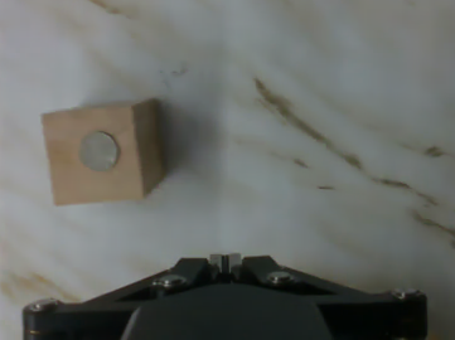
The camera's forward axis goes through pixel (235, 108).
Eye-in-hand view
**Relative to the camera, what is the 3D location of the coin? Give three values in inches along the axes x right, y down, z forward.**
(-3.3, 1.0, 13.9)

